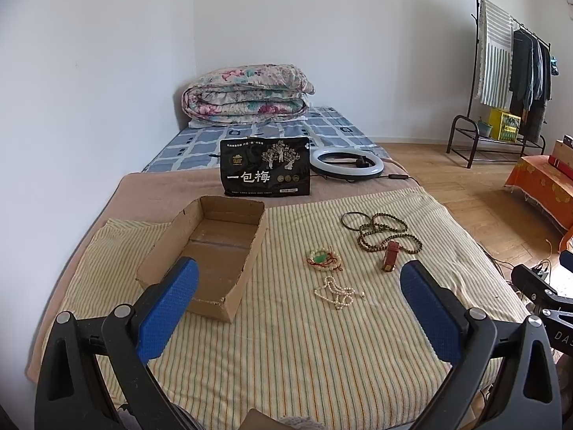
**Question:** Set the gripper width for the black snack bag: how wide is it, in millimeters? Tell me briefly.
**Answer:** Probably around 152 mm.

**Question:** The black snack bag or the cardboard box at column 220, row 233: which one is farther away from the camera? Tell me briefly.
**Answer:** Probably the black snack bag.

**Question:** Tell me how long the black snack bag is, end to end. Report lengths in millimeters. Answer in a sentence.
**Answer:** My estimate is 234 mm.

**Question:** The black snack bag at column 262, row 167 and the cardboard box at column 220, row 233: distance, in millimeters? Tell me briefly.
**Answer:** 212 mm or so.

